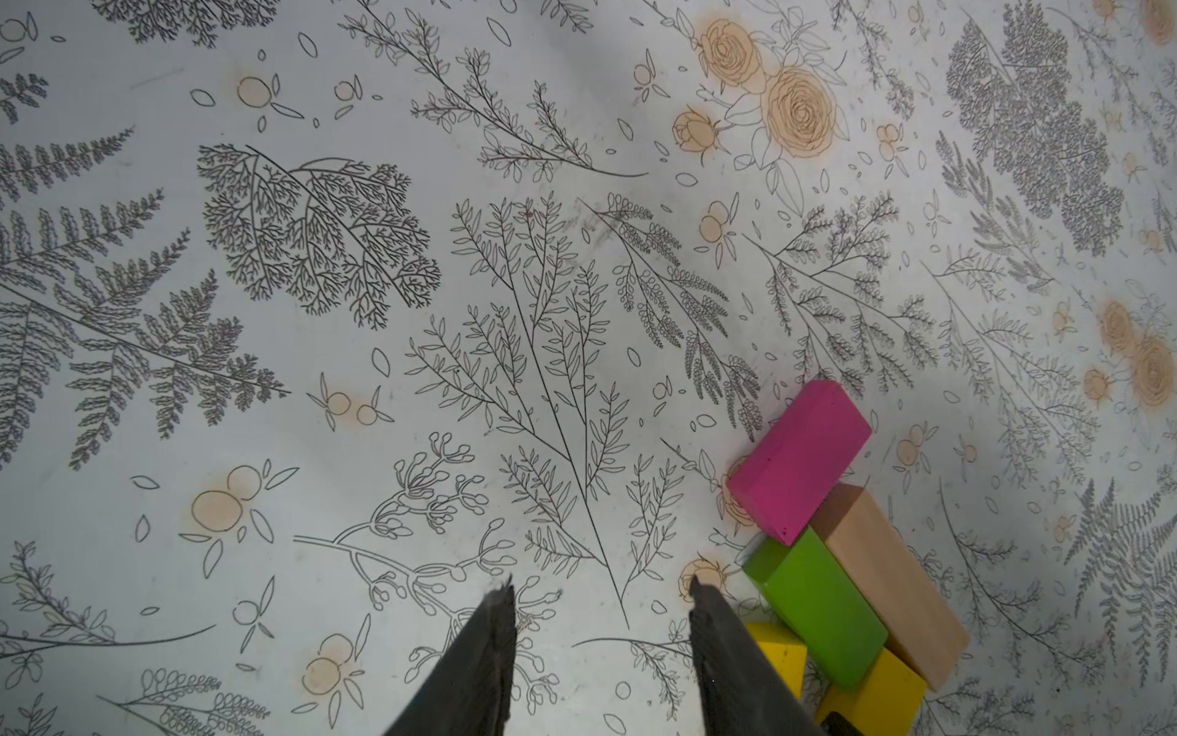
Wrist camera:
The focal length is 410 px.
> Give me the width of the short green painted block at pixel x=815, y=599, please.
0.032 meters.
> Tell me the distance from the viewpoint to the pink block at pixel x=782, y=481.
0.164 meters.
> how long is the pink block at pixel x=782, y=481
0.062 meters.
> What is the real-world size of the short green painted block at pixel x=815, y=599 at its longest?
0.067 meters.
> Need depth of the short green painted block at pixel x=815, y=599 from the camera.
0.167 meters.
